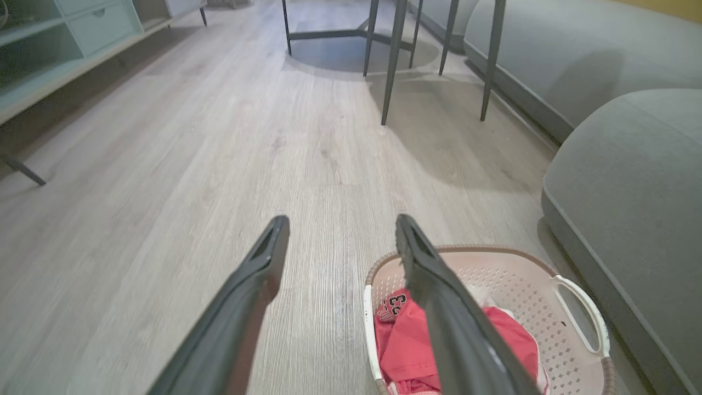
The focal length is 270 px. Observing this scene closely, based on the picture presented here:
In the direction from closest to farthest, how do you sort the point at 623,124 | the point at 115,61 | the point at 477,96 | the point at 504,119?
1. the point at 623,124
2. the point at 504,119
3. the point at 477,96
4. the point at 115,61

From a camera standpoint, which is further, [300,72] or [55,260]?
[300,72]

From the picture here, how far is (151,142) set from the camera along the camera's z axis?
3.044 ft

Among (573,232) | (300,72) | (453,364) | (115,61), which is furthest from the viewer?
(115,61)

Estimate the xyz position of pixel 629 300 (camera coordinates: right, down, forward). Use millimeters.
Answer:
(433, 176, 388)

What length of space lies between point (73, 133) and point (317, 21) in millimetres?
1818

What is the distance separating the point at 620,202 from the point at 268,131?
37.25 inches

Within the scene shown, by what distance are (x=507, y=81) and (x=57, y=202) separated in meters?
1.605

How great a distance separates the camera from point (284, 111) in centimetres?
108.0

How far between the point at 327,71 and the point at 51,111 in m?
1.248

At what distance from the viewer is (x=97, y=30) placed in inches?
43.49

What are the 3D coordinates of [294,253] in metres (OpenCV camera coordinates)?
(-0.123, 0.150, 0.604)

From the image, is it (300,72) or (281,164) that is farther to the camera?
(300,72)

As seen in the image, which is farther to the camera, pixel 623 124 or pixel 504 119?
pixel 504 119

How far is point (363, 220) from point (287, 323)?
29.3 centimetres

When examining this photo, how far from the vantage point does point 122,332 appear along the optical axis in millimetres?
483

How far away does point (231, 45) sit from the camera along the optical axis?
1687mm

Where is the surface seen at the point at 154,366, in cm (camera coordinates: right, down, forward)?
(-33.6, 31.0, 44.2)

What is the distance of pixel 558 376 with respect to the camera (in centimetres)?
34.7

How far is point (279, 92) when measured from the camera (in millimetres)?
1206

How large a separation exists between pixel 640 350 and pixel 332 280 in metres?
0.519

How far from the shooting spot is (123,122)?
1.032 metres

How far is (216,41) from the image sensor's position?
1755mm
